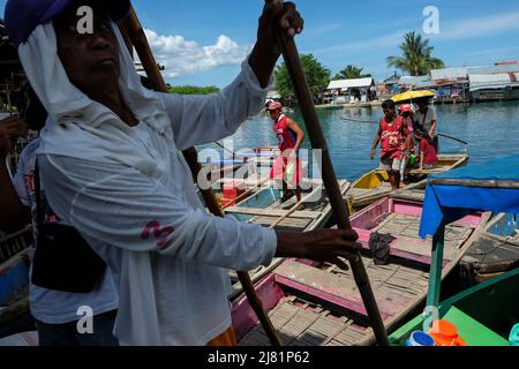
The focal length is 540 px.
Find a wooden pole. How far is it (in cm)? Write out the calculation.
Location: (192, 160)
Edge pixels: (129, 13), (275, 345)
Apparent size = √((275 − 129)² + (345 − 13)²) = 363 px
Physical size ≈ 150.0 cm
Distance from the camera = focal length × physical size ÷ apparent size = 540 × 150.0 ÷ 363 = 223.1 cm
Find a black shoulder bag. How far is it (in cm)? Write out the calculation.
Location: (62, 254)
Edge pixels: (36, 162), (82, 292)
Apparent size = √((82 − 36)² + (292 − 162)²) = 138 px
Physical size ≈ 44.3 cm
Distance from the camera = focal length × physical size ÷ apparent size = 540 × 44.3 ÷ 138 = 173.3 cm
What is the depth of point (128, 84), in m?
1.757
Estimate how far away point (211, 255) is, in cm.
161.3
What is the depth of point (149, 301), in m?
1.651
